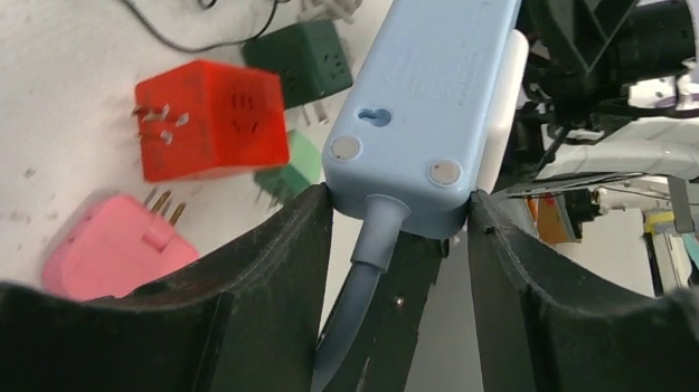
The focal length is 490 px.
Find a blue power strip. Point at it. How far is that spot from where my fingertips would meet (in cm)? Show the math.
Where the fingertips would meet: pixel (399, 196), depth ≈ 14.9 cm
Blue power strip: pixel (403, 151), depth ≈ 12.7 cm
Ahead = object depth − fingertip depth = 12.7 − 14.9 = -2.2 cm
Right of the fingertips ≈ 0.2 cm
Down from the fingertips ≈ -1.4 cm
Distance = √(ahead² + right² + down²) = √((-2.2)² + 0.2² + (-1.4)²) = 2.6 cm
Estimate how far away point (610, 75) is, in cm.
37.7
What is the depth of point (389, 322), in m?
0.462
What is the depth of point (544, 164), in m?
0.487
